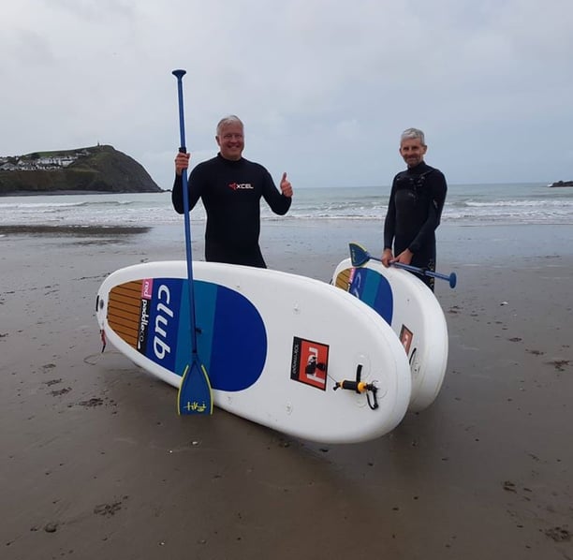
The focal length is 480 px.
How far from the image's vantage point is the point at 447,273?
7004 millimetres

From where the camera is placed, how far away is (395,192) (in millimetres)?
3209

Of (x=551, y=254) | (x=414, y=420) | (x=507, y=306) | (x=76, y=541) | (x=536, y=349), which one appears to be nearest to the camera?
(x=76, y=541)

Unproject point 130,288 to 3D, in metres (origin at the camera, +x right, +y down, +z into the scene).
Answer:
(-1.10, 0.06, 3.41)

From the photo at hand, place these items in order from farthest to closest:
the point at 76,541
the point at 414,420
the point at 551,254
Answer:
the point at 551,254, the point at 414,420, the point at 76,541

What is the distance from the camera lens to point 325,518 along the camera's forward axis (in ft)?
6.04

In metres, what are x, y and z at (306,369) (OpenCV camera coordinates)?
(0.10, 0.43, 2.34)

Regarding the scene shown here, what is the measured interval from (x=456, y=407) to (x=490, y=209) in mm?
20470

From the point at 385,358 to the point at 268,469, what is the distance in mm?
753

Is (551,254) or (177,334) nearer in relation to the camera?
(177,334)

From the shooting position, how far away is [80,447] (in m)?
2.38

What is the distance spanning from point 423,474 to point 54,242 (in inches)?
483

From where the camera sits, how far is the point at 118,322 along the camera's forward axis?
348 cm

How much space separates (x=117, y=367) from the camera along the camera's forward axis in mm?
3453

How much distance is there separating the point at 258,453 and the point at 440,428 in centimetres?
96

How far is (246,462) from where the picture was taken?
2244mm

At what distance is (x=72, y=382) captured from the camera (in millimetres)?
3189

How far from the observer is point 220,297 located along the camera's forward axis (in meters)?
2.83

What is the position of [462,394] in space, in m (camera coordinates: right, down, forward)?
(1.06, 0.69, 2.92)

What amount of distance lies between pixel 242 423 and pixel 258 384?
0.24m

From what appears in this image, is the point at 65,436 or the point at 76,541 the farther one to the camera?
the point at 65,436

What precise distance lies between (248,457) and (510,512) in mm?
1126

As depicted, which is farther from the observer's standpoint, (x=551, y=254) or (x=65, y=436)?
(x=551, y=254)
